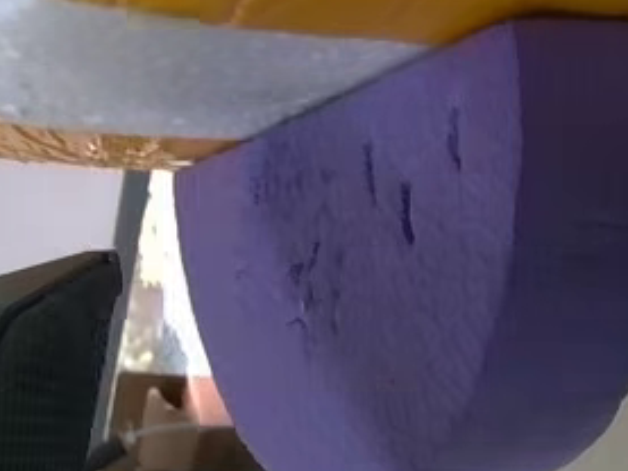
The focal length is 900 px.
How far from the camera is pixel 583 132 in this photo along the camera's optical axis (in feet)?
0.248

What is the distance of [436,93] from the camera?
0.082m

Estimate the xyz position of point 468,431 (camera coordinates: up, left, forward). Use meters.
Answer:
(-0.020, -0.016, 0.090)

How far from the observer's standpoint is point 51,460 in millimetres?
81

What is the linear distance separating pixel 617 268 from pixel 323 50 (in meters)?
0.034

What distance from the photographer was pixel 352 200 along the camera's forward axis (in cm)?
10.0

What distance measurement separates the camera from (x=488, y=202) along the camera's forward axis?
78 mm

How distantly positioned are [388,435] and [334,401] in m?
0.014

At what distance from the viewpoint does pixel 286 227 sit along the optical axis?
0.393 feet

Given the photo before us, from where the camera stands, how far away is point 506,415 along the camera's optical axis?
0.297ft

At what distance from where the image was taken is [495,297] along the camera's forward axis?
0.259 feet

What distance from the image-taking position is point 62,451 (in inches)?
3.28

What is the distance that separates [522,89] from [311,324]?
5.3 centimetres

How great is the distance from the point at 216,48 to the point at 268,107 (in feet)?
0.068

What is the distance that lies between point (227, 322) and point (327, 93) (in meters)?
0.057

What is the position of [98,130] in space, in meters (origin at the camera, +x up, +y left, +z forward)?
(0.013, 0.027, 0.113)

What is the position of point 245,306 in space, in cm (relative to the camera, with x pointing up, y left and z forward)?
(-1.1, 1.0, 13.6)
